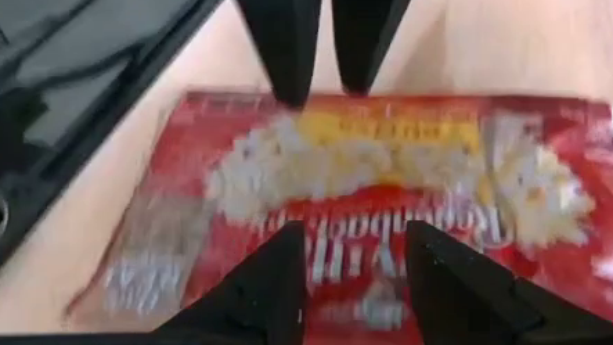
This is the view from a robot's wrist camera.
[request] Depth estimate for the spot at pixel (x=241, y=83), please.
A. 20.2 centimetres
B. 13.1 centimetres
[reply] A
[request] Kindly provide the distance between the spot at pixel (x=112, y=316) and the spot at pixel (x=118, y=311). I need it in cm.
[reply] 0.2 centimetres
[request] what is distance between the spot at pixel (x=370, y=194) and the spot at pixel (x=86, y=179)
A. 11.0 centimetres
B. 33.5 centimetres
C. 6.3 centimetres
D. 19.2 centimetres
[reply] A
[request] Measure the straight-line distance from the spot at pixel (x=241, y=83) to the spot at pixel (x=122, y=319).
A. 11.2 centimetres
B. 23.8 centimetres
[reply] A
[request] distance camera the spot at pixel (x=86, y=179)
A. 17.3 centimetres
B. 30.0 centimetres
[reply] A
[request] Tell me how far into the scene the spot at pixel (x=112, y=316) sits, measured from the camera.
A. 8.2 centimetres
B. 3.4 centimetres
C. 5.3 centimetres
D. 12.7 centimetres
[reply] D
